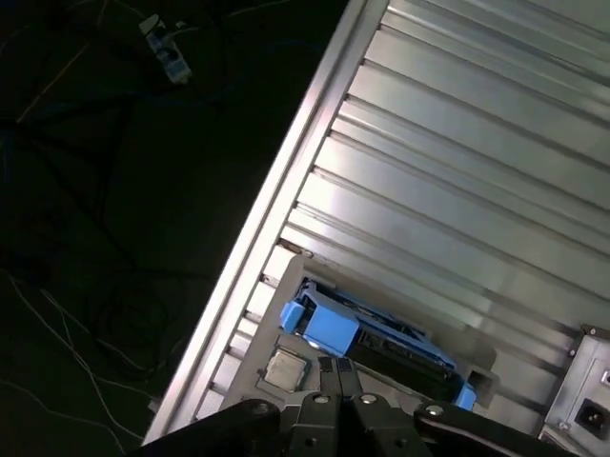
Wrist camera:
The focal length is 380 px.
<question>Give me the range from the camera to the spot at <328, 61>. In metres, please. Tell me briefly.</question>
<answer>The scene depth at the spot at <328, 61> is 0.38 meters.</answer>
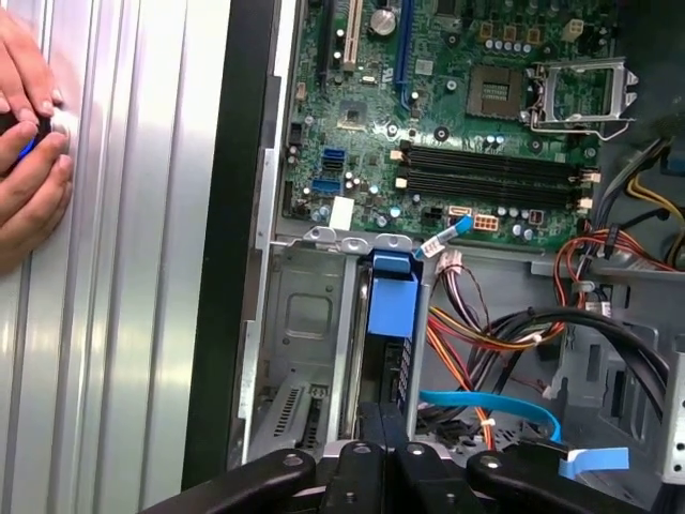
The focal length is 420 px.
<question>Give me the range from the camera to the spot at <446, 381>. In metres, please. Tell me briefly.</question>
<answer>The scene depth at the spot at <446, 381> is 0.35 meters.</answer>
